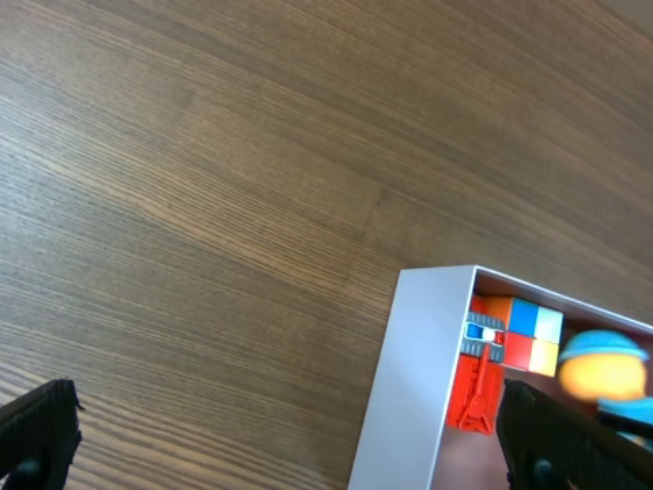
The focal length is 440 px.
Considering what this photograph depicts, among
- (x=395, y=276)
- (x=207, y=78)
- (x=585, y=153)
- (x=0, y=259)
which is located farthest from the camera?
(x=585, y=153)

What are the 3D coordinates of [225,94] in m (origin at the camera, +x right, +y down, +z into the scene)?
(-0.076, -0.113, 0.326)

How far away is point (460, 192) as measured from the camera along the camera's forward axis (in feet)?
1.276

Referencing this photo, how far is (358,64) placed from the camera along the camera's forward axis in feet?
1.204

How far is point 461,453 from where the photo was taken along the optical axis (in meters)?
0.365

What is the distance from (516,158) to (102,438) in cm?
40.2

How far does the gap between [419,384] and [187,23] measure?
0.305 m

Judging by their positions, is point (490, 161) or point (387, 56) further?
point (490, 161)

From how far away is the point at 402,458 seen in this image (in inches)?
11.03

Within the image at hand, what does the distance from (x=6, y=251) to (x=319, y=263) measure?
21.2 cm

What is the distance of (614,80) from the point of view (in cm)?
46.5

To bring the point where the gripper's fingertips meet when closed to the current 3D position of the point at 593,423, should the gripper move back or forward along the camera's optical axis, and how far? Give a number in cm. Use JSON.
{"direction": "back", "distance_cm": 2.0}

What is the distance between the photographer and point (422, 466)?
261mm

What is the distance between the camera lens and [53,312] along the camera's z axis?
0.272 metres

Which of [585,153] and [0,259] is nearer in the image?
[0,259]

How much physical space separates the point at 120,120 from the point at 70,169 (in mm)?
48

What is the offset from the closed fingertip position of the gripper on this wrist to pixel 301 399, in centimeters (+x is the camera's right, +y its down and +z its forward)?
(-1.0, 8.0, 22.9)

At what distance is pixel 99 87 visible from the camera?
0.969 ft

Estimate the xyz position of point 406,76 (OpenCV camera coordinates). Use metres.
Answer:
(0.067, -0.143, 0.381)

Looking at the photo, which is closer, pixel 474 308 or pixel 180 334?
pixel 180 334

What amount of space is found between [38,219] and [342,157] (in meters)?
0.222

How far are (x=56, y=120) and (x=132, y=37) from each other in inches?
3.21

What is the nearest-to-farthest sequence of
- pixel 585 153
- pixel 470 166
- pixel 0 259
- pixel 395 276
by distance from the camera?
pixel 0 259, pixel 395 276, pixel 470 166, pixel 585 153

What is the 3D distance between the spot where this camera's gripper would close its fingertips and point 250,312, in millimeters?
227

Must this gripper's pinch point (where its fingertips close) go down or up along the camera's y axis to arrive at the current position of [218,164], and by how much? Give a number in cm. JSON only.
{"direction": "up", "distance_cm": 9.3}

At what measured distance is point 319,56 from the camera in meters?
0.356

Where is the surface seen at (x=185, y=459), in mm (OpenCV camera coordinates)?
(-96, 146, 292)
